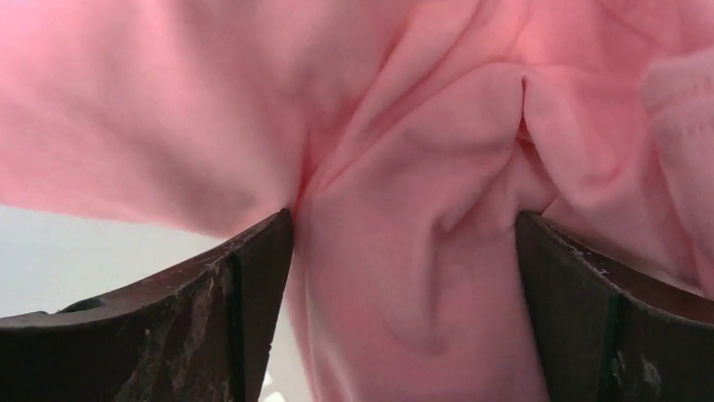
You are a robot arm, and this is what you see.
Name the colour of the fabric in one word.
Pink

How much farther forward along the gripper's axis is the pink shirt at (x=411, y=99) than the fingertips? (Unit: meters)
0.026

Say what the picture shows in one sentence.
A close-up of folded and creased pink fabric, with two dark gripper fingers at the lower edge and a pale surface behind.

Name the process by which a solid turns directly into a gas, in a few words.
Sublimation

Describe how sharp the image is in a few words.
Soft and somewhat blurry

